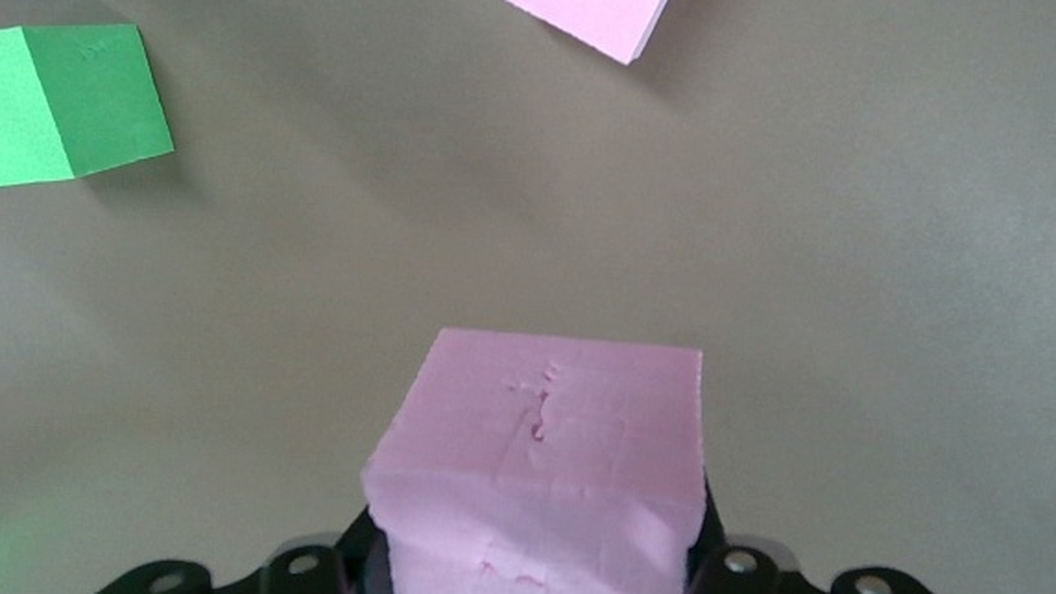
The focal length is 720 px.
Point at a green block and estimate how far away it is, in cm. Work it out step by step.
Pixel: (80, 100)
Edges: (71, 27), (86, 175)
Size in the image = sqrt((86 - 71)**2 + (175 - 27)**2) = 149 px
True size ~ 6.2 cm
Distance from the camera = focal length * true size / size in the image = 720 * 6.2 / 149 = 30.0 cm
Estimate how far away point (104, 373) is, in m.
0.397
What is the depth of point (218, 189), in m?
0.349
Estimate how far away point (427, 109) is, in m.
0.322
